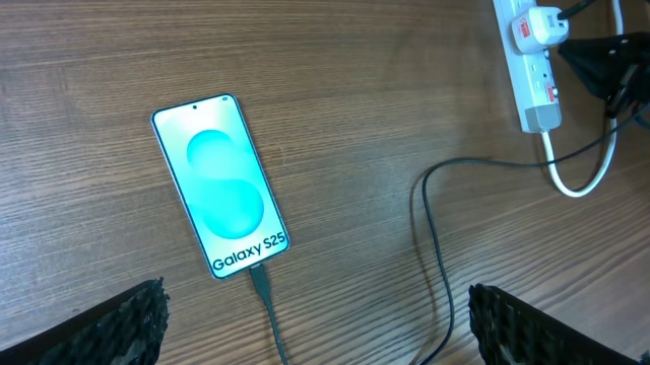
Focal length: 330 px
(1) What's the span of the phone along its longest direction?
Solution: 144 millimeters
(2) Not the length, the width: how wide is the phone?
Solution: 69 millimeters
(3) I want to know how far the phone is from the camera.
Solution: 270 millimeters
